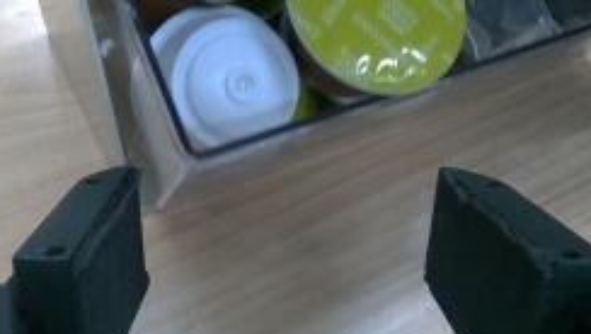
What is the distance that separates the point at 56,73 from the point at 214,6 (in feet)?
0.377

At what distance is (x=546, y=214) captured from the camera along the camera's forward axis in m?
0.091

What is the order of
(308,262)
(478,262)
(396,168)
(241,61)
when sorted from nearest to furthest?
(478,262) → (241,61) → (308,262) → (396,168)

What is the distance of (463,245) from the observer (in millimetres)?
99

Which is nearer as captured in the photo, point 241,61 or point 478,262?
point 478,262

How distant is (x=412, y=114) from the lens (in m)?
0.256

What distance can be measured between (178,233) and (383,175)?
92mm

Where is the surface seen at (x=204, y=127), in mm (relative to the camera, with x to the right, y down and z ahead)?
(-26, -11, 146)

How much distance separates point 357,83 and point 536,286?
76 mm

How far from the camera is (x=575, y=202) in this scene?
23.7 cm

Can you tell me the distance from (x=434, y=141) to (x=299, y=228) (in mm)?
83

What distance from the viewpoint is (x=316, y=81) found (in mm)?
152

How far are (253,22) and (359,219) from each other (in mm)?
95

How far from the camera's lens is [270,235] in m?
0.203

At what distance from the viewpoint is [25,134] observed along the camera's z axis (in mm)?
218

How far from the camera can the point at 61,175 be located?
8.16 inches

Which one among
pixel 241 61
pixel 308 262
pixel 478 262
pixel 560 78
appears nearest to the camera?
pixel 478 262

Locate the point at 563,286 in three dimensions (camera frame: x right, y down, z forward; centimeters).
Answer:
(3.8, 1.7, 7.6)

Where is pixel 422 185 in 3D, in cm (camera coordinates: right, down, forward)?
(5.4, 0.8, 23.1)

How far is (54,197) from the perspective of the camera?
0.200 metres

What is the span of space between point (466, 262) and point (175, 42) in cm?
10.2

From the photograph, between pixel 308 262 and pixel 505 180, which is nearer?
pixel 308 262
